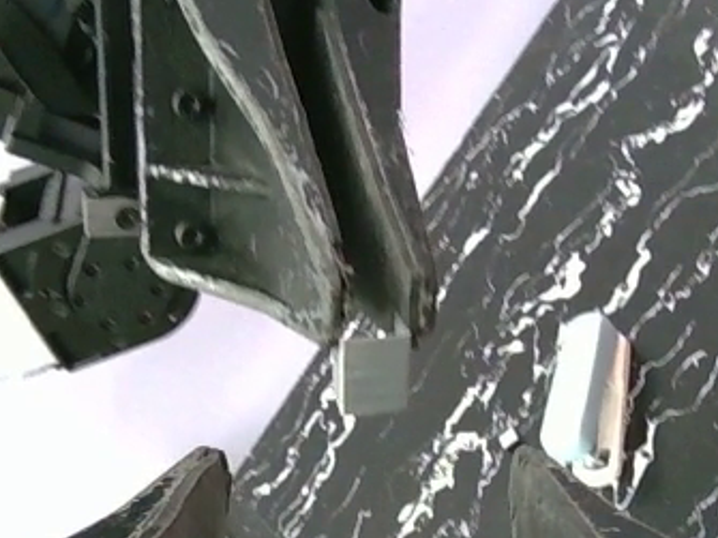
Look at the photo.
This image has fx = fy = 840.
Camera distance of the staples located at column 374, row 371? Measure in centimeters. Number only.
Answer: 14.5
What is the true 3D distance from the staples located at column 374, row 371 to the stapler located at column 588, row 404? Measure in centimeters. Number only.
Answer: 36.4
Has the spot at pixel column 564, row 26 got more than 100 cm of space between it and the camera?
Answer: no
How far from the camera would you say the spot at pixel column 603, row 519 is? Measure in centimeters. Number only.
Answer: 10.4
